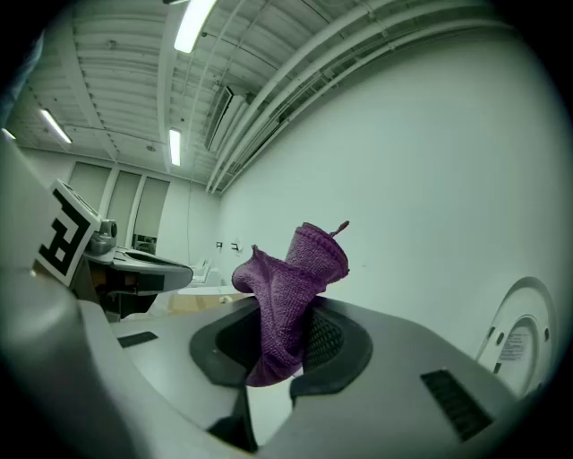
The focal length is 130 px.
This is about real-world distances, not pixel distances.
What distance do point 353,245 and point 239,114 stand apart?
1895 millimetres

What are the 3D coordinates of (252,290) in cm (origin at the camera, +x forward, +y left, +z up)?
(9.7, 2.6, -5.1)

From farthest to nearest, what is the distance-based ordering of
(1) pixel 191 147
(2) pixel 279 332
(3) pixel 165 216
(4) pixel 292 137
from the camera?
(3) pixel 165 216
(1) pixel 191 147
(4) pixel 292 137
(2) pixel 279 332

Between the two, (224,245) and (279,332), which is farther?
(224,245)

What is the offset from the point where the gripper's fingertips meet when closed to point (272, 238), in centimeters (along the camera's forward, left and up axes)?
(122.1, 12.4, -8.0)

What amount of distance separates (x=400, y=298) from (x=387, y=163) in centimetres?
68.2

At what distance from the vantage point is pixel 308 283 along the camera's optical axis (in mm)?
81

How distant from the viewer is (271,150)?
5.667 ft

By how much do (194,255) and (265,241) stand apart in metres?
2.925

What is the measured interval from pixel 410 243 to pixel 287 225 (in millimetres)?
891

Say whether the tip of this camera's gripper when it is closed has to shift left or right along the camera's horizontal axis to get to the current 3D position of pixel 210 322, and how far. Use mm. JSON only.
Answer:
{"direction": "left", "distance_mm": 29}

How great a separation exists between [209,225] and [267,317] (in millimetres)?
4121

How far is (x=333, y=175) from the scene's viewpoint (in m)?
0.880

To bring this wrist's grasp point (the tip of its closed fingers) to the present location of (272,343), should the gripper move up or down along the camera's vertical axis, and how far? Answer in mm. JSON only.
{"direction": "down", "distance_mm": 22}

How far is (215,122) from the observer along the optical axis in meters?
1.575

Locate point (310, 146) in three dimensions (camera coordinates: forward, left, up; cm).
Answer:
(112.5, -22.3, 72.2)

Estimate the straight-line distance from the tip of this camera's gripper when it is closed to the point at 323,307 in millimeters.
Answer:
42

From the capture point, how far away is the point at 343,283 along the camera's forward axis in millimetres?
693

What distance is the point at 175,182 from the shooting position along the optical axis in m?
3.092

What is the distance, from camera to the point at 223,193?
12.315 feet

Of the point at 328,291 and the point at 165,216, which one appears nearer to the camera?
the point at 328,291

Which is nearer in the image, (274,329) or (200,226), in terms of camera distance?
(274,329)

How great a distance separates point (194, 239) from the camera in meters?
3.262

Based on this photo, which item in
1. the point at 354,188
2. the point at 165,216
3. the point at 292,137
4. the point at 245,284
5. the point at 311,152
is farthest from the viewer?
the point at 165,216

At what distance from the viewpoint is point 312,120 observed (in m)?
1.170

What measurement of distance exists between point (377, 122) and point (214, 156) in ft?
9.798

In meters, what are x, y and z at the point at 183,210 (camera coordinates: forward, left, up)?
(3.166, 2.808, 0.416)
